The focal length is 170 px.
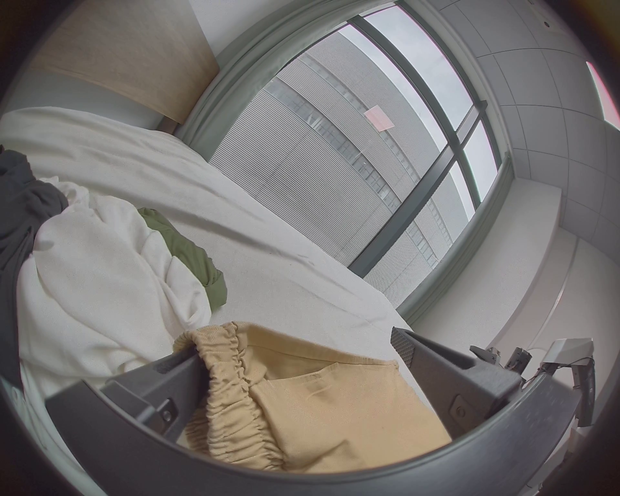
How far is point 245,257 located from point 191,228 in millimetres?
113

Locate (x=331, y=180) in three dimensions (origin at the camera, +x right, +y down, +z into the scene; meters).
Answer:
(0.153, -0.482, 1.139)

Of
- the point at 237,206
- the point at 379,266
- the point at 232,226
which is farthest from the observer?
the point at 379,266

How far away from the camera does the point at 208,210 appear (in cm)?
34.0

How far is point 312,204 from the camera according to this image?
1.171 meters

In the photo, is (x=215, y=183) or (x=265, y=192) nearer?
(x=215, y=183)

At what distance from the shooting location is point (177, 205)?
0.258 metres

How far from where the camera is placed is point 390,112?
1.016 m

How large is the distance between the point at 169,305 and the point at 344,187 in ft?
4.077

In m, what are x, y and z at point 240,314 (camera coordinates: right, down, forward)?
(-0.088, 0.084, 0.193)

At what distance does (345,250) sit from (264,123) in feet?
3.660

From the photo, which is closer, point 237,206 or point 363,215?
point 237,206

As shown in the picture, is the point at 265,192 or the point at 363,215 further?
the point at 363,215

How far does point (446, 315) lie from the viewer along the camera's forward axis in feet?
4.813

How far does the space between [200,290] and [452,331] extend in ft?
7.204

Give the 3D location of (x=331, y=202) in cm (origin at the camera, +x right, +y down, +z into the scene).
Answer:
(15.8, -33.2, 119.9)

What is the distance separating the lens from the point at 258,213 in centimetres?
63.2

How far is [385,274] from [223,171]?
1.517 metres

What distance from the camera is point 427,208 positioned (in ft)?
4.254

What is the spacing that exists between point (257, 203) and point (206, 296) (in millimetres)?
717

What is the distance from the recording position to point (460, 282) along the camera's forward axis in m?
1.510

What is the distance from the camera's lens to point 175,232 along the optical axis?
0.177 m

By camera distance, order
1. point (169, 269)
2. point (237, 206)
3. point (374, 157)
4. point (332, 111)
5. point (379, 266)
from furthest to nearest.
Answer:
point (379, 266) → point (374, 157) → point (332, 111) → point (237, 206) → point (169, 269)
